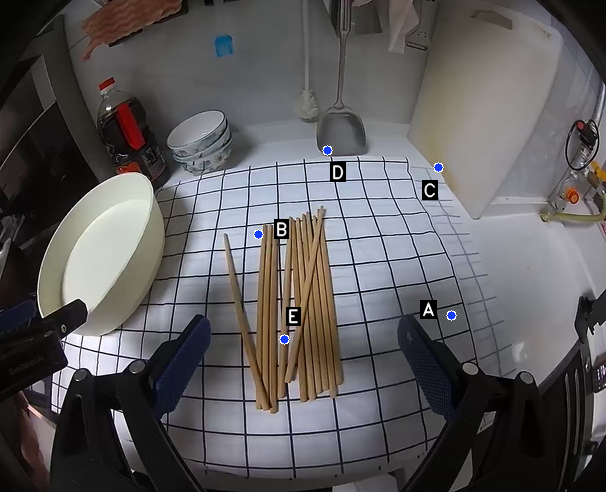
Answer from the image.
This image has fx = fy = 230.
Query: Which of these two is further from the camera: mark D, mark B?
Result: Mark D.
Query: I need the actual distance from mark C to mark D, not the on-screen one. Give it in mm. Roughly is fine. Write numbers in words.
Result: Two hundred thirty-one millimetres.
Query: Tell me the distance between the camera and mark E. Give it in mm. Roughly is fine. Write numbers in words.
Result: Two hundred forty-two millimetres.
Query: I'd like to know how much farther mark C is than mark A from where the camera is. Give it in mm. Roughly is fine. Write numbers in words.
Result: One hundred forty-five millimetres.
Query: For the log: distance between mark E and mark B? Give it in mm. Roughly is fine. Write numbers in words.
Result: One hundred fifty-two millimetres.
